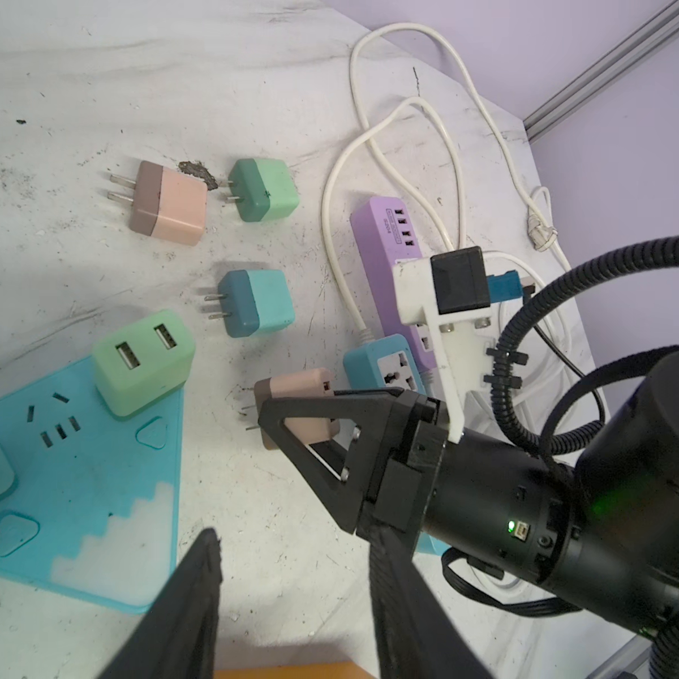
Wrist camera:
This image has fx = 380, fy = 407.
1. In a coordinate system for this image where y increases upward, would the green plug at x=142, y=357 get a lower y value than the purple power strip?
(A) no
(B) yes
(B) yes
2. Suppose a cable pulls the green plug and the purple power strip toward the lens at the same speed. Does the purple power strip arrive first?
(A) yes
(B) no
(B) no
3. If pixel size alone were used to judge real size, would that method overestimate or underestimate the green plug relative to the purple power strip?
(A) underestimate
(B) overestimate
(B) overestimate
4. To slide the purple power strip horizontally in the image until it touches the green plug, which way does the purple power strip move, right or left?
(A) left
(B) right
(A) left
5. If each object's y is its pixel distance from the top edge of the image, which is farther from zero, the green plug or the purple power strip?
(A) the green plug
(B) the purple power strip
(A) the green plug
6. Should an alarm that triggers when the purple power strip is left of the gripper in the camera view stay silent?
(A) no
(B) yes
(B) yes
